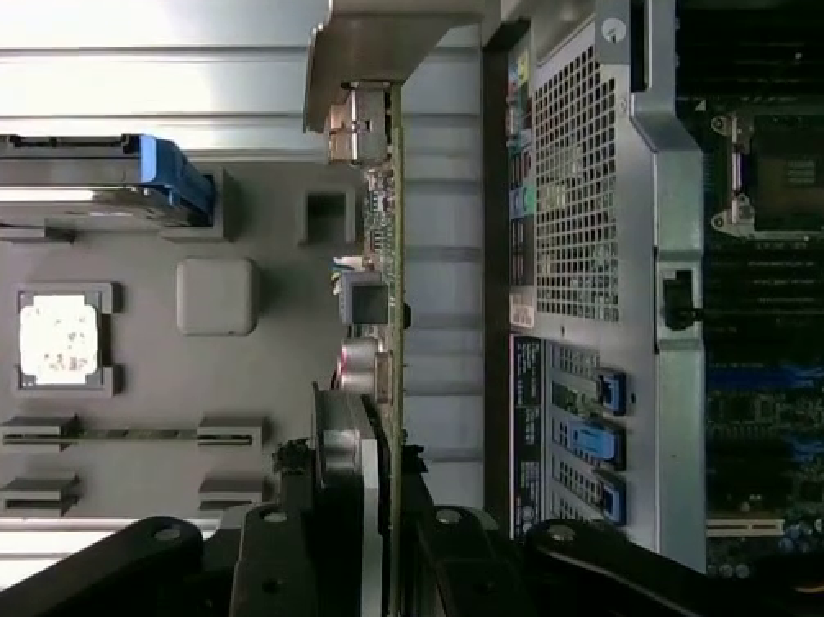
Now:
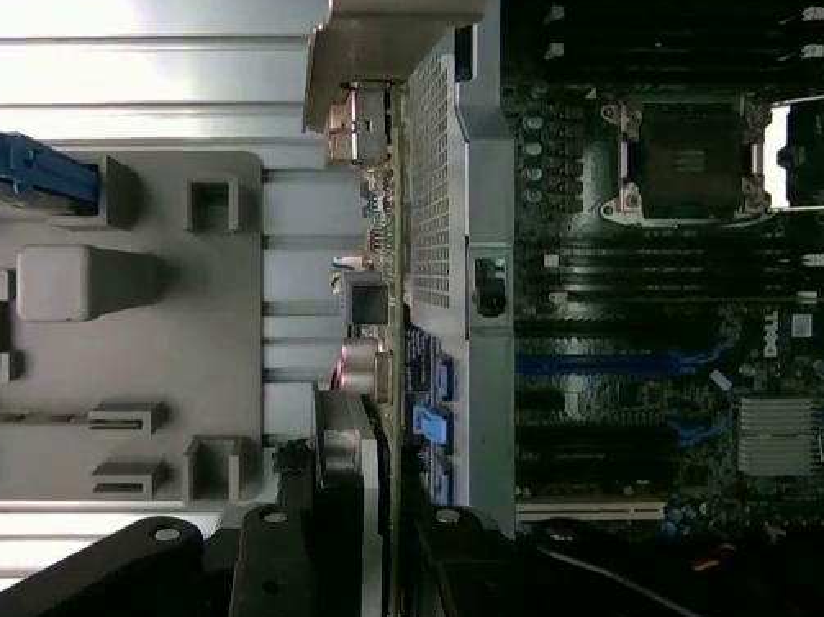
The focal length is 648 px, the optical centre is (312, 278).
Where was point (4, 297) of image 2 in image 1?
[107, 309]
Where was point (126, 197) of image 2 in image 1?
[231, 208]
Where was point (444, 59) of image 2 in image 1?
[609, 69]
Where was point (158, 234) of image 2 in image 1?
[264, 246]
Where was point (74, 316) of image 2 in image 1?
[237, 329]
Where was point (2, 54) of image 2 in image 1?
[103, 64]
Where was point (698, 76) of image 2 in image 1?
[809, 87]
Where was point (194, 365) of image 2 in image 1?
[297, 379]
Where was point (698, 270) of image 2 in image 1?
[810, 283]
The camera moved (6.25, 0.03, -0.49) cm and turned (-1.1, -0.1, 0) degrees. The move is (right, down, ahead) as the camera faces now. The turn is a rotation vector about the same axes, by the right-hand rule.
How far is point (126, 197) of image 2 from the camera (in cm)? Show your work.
In image 1: (231, 208)
Lens distortion: small
With the camera's turn undone = (231, 208) rotated by (1.1, 0.1, 0) degrees = (232, 195)
Shift in x = 232 - 126 = 106 px
Pixels from centre = 232 - 312 = -80 px
Depth = (focal length * move right - pixels from centre * move ahead) / shift = (648 * 6.25 - (-80) * (-0.49)) / 106 = (4050 - 39.2) / 106 = 4010.8 / 106 = 37.8 cm
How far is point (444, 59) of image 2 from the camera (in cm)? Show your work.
In image 1: (609, 69)
Lens distortion: small
With the camera's turn undone = (609, 69) rotated by (1.1, 0.1, 0) degrees = (612, 55)
Shift in x = 612 - 444 = 168 px
Pixels from centre = 612 - 312 = 300 px
Depth = (focal length * move right - pixels from centre * move ahead) / shift = (648 * 6.25 - 300 * (-0.49)) / 168 = (4050 - (-147)) / 168 = 4197 / 168 = 25.0 cm
